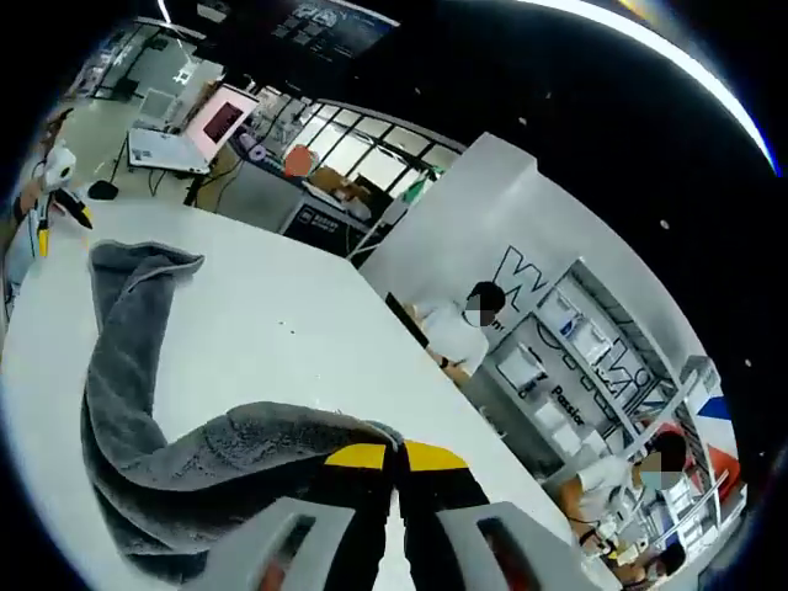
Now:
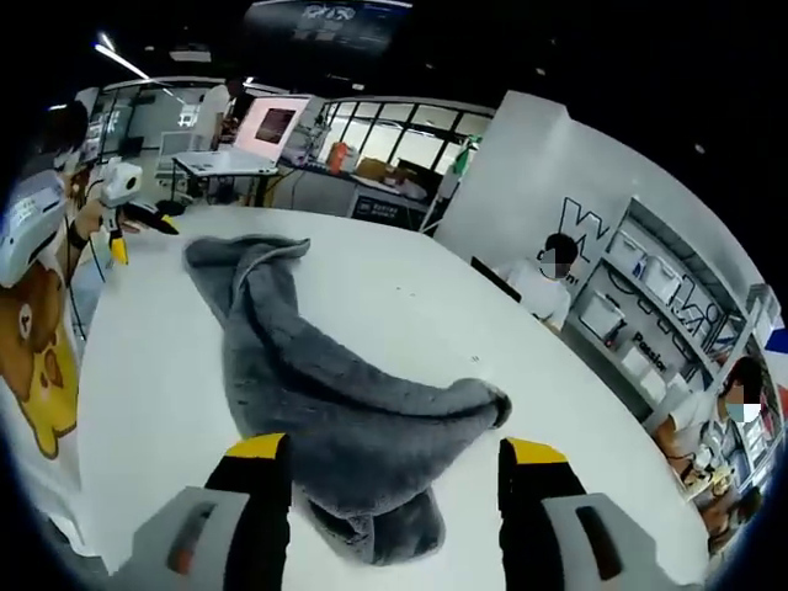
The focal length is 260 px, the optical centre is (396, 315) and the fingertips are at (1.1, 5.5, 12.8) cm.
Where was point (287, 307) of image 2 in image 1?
[147, 331]
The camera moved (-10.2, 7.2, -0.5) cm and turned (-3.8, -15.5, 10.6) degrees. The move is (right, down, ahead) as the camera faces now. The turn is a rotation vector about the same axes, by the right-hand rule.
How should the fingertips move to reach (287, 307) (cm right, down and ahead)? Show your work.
Same point in image 1: (147, 331)
Lens distortion: too large to triangulate
Estimated depth ~ 25.0 cm
Right of the camera ~ -11.1 cm
Down from the camera ~ -0.9 cm
Offset = (right, down, depth) - fingertips = (-11.1, -0.9, 25.0) - (1.1, 5.5, 12.8) = (-12.2, -6.4, 12.2) cm
Is that point where the fingertips would close? no
